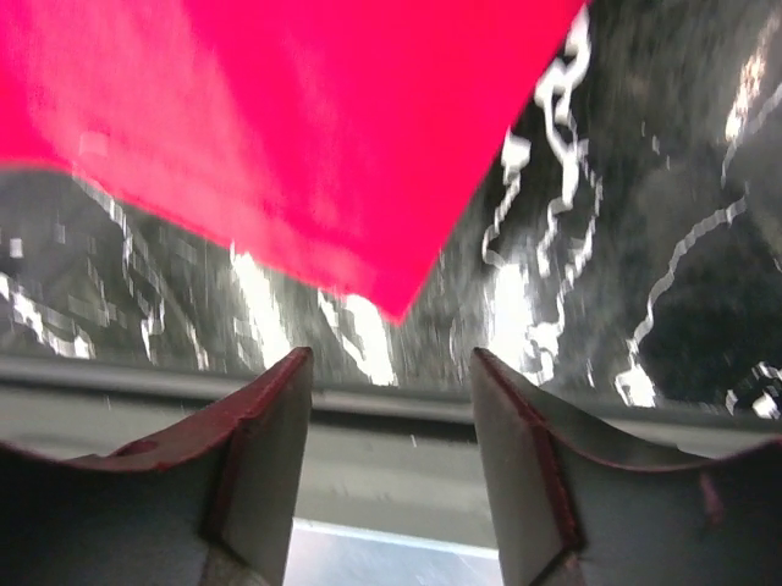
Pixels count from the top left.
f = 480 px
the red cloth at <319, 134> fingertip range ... 7 cm
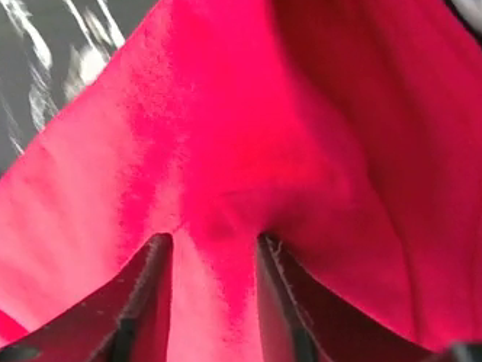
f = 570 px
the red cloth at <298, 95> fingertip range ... 5 cm
